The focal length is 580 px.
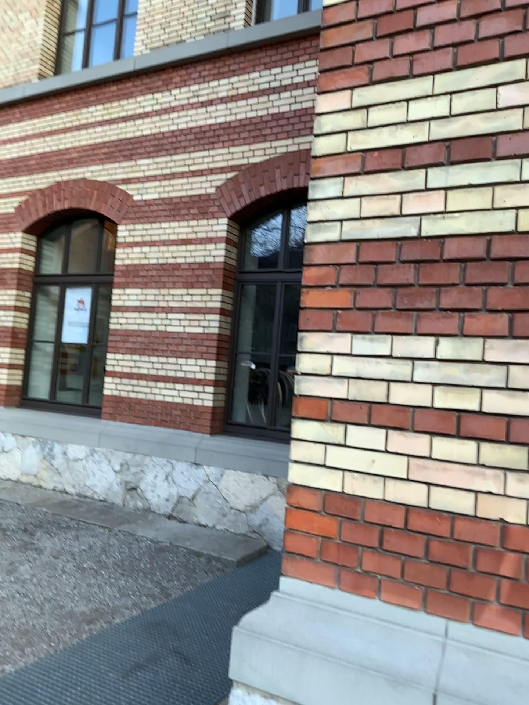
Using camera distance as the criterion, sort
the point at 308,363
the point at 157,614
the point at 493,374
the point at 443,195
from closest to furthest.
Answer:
the point at 493,374 < the point at 443,195 < the point at 308,363 < the point at 157,614

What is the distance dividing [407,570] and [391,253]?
92 cm

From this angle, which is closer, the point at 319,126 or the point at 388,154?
the point at 388,154

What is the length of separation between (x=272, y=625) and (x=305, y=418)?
2.05 feet

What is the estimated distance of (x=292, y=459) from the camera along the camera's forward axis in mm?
1877

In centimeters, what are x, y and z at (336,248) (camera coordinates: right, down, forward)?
(23, -31, 184)

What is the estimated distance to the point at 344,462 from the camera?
1765 millimetres

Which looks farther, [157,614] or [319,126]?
[157,614]

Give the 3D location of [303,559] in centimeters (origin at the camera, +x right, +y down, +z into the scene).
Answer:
(12, 66, 180)

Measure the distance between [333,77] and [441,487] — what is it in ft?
4.33

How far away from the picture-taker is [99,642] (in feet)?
11.4

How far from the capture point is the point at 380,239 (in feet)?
5.82

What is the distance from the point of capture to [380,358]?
5.71ft

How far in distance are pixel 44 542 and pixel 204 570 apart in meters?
1.45

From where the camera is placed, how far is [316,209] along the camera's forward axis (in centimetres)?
188

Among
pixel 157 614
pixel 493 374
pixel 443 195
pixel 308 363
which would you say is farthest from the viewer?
pixel 157 614

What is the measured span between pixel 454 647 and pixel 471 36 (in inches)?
67.4

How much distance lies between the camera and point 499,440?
1561 millimetres

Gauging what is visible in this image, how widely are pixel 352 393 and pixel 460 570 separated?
0.56 metres

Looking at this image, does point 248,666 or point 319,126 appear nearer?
point 248,666

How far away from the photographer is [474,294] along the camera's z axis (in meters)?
1.63

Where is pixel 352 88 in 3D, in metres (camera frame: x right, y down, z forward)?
(0.28, -0.82, 1.85)

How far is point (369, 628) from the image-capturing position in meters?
1.66
